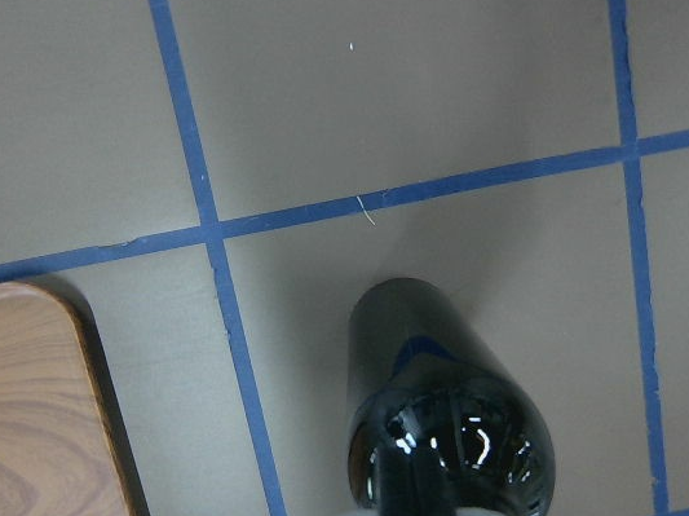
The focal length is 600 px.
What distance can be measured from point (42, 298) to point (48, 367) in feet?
0.137

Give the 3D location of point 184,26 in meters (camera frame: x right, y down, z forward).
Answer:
(-0.085, -0.122, 0.321)

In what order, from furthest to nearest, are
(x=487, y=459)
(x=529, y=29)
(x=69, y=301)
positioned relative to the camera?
(x=69, y=301) → (x=529, y=29) → (x=487, y=459)

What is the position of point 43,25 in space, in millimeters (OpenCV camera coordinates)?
(-158, -122, 320)

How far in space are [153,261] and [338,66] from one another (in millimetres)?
150

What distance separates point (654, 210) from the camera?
34.2 centimetres

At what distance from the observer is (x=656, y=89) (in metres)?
0.330

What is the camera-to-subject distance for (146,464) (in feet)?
1.197

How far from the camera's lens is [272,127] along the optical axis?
331mm

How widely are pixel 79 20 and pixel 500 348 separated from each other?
0.971 feet

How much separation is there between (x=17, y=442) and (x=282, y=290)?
184 millimetres

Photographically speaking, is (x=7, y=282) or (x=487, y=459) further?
(x=7, y=282)

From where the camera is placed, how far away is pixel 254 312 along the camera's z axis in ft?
1.146

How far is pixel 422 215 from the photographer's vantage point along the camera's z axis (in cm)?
34.1

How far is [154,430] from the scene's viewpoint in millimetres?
361

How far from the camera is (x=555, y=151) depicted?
1.100 ft

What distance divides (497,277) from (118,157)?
0.734 ft

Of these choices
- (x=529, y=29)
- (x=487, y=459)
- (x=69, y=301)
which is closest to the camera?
(x=487, y=459)

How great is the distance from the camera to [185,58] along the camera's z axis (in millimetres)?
324

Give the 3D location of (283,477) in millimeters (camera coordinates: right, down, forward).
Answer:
(-38, 136, 369)

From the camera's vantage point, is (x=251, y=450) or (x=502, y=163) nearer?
(x=502, y=163)

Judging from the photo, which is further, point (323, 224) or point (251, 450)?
point (251, 450)

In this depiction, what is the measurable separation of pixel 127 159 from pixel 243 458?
189 mm
